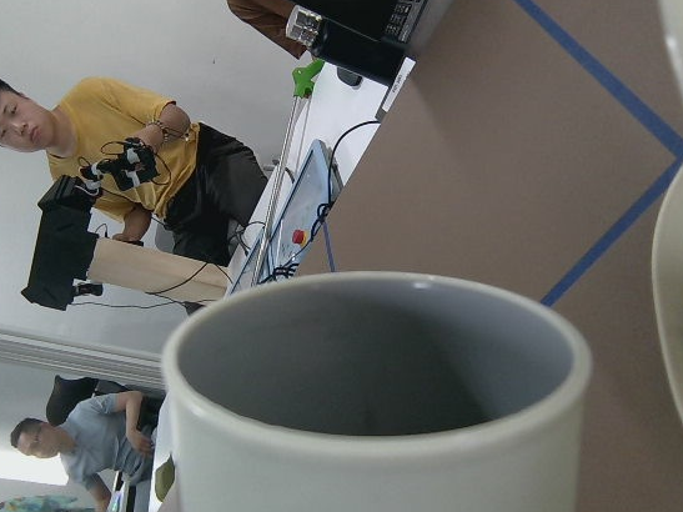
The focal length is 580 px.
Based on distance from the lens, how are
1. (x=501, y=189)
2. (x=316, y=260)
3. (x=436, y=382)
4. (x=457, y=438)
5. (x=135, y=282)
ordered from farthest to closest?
1. (x=135, y=282)
2. (x=316, y=260)
3. (x=501, y=189)
4. (x=436, y=382)
5. (x=457, y=438)

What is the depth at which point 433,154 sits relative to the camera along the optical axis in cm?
61.6

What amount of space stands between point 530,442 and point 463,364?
5.5 cm

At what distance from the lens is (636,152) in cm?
38.0

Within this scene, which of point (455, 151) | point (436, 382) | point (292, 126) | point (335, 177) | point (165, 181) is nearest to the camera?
point (436, 382)

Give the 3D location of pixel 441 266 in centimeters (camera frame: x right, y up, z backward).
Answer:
(9.5, -1.0, -55.3)

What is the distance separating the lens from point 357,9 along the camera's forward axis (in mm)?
725

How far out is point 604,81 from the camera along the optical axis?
16.56 inches

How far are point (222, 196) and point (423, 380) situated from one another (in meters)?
1.79

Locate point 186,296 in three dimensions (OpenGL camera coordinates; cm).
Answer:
(-47.4, -12.4, -175.7)

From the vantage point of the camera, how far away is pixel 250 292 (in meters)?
0.14

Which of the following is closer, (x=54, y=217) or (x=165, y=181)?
(x=54, y=217)

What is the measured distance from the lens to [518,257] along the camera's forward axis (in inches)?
18.02

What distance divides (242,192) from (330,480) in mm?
1793

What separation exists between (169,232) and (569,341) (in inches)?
84.62

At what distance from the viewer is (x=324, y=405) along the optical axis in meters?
0.16

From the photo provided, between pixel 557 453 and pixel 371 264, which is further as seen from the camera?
pixel 371 264

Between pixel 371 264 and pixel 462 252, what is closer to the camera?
pixel 462 252

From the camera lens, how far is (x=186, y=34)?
2523 millimetres

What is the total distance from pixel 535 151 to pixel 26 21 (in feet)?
8.50

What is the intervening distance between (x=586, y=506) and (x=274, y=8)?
1.57 metres

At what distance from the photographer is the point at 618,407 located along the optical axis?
13.69 inches

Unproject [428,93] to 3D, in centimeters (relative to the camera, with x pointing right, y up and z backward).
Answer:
(10.0, 18.6, -65.9)
